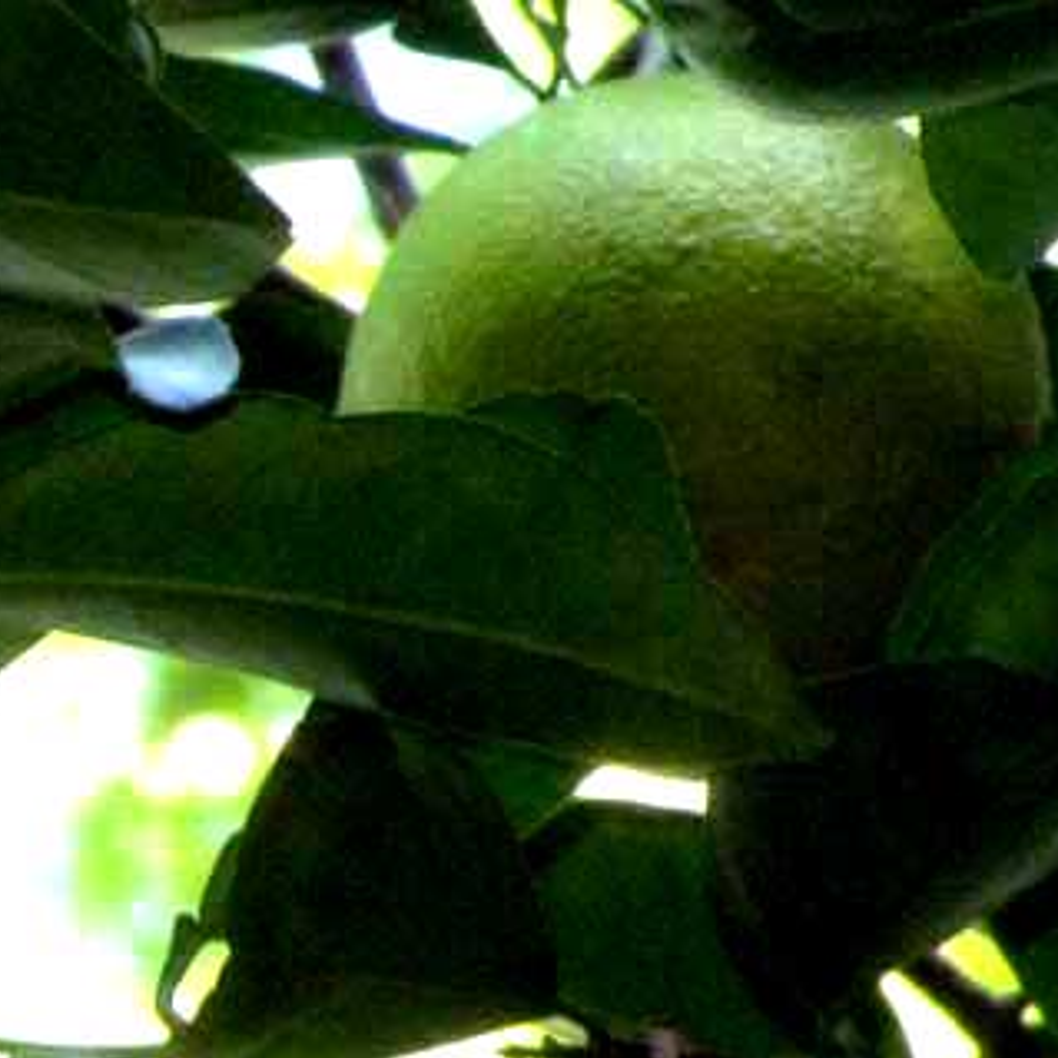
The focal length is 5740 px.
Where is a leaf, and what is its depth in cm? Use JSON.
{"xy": [346, 568], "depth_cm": 68.7}
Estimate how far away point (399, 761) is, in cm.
71.6
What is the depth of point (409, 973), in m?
0.715
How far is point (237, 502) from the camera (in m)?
0.689
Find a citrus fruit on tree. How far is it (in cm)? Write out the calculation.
Location: (727, 333)
Endpoints: (436, 187), (993, 465)
Apparent size = sqrt((993 - 436)**2 + (465 - 187)**2) = 623 px
Real size ~ 7.9 cm
Distance from the camera = focal length * real size / apparent size = 5740 * 7.9 / 623 = 72.8 cm
